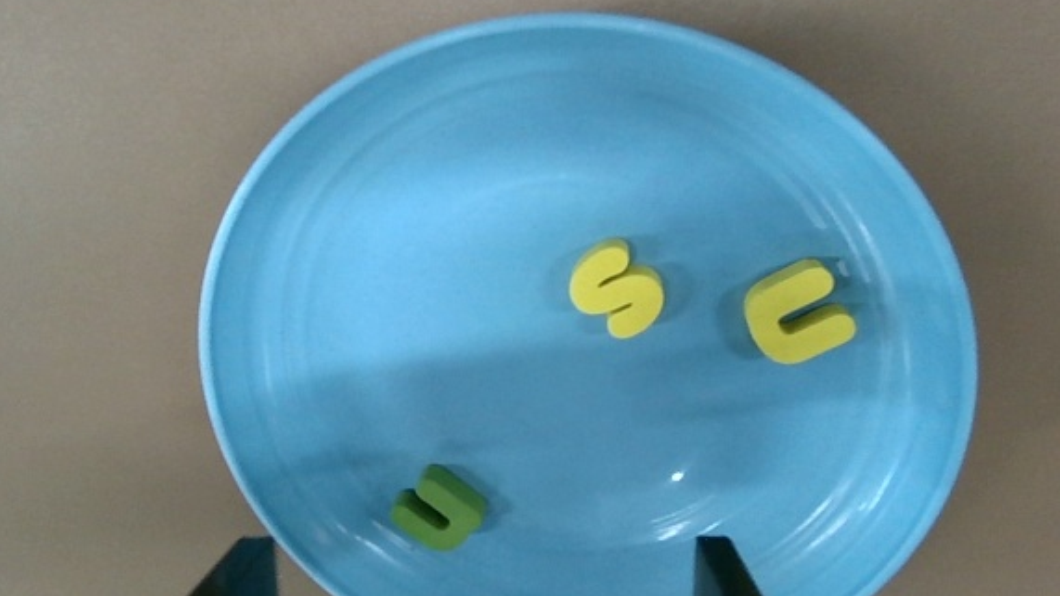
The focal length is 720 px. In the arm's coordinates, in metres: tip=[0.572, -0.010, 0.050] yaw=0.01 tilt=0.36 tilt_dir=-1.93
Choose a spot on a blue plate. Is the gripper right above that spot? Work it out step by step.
Blue plate: at (361, 292)
Spot straight below the gripper: (519, 423)
Error right in the image ≈ -0.044 m
Error up in the image ≈ 0.039 m
Image right, in the arm's axes = (cos(yaw), sin(yaw)) = (cos(0.01), sin(0.01)) = (1.000, 0.010)
Image up, in the arm's axes = (-sin(yaw), cos(yaw)) = (-0.010, 1.000)
Move = error right * image right + error up * image up = -0.044 * (1.000, 0.010) + 0.039 * (-0.010, 1.000) = (-0.044, 0.039) m
Target = tip + move = (0.572, -0.010) + (-0.044, 0.039) = (0.528, 0.029) m
Distance to move = sqrt((-0.044)^2 + 0.039^2) = 0.059 m
Lined up (within 0.02 m)? 0.059 >= 0.02, so no
